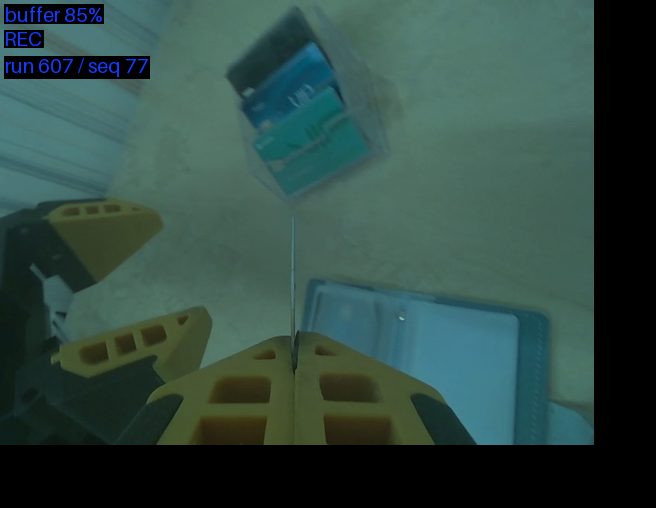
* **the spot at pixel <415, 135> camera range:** 26.6 centimetres
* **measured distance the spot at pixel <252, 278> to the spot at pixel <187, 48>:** 44.3 centimetres
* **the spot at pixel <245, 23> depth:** 48.7 centimetres
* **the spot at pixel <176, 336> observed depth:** 16.1 centimetres
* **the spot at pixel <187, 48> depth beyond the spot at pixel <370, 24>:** 27.0 centimetres
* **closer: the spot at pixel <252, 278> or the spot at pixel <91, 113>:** the spot at pixel <252, 278>
